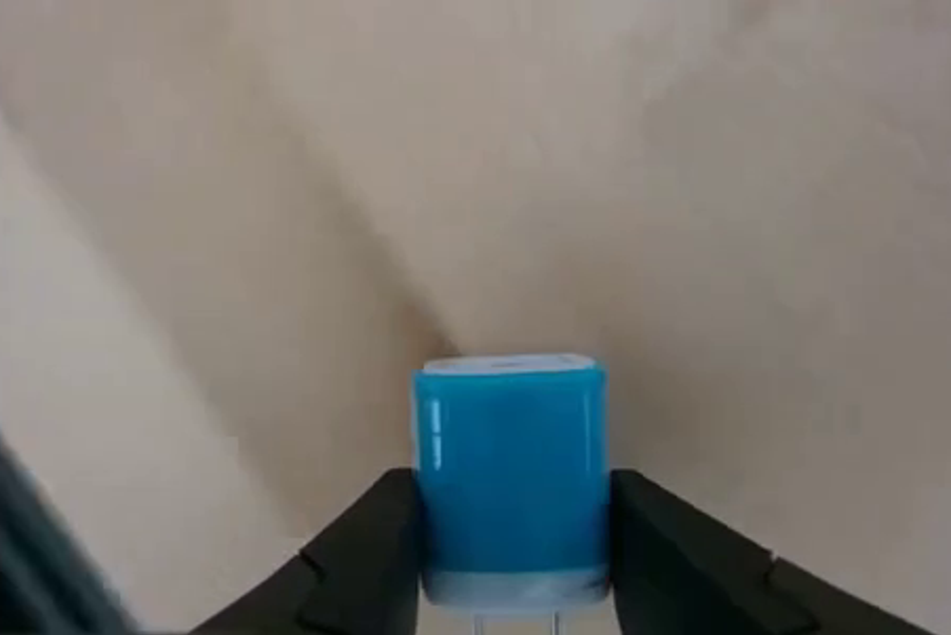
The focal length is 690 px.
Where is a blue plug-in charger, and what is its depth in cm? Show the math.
Pixel: (507, 482)
Opposite edges: (427, 515), (607, 509)
Apparent size = sqrt((607 - 427)^2 + (515 - 509)^2) = 180 px
Physical size ≈ 2.5 cm
Depth = focal length * physical size / apparent size = 690 * 2.5 / 180 = 9.6 cm
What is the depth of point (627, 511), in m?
0.09
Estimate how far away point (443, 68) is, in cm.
11.4
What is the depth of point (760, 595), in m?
0.07
